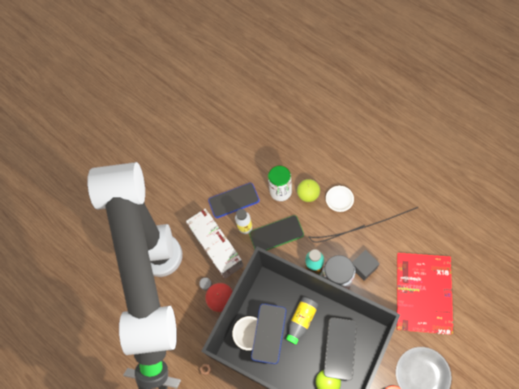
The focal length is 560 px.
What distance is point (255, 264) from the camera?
151.4 centimetres

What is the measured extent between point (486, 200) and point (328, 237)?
478mm

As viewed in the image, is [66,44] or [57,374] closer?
[57,374]

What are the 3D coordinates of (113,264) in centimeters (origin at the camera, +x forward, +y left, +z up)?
(165.2, 43.1, -20.8)

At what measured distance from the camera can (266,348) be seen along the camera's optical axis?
4.731 ft

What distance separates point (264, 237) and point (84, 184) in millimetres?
599

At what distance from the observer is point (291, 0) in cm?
197.7

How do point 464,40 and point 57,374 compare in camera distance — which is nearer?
point 57,374

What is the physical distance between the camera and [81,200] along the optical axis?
68.44 inches

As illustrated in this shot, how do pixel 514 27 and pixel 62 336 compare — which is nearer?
pixel 62 336

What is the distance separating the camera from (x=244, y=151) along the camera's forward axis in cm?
176.4

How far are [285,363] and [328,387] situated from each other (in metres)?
0.142

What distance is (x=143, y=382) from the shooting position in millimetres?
1256

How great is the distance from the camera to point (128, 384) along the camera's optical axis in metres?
1.520

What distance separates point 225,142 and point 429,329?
82.6 cm

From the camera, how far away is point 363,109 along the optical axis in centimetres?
179.1

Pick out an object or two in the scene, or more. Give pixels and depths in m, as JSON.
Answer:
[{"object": "jar", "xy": [339, 271], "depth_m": 1.452}, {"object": "phone", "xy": [233, 200], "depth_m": 1.694}]

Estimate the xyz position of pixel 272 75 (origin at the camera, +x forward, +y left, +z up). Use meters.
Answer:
(1.863, -0.042, 0.397)
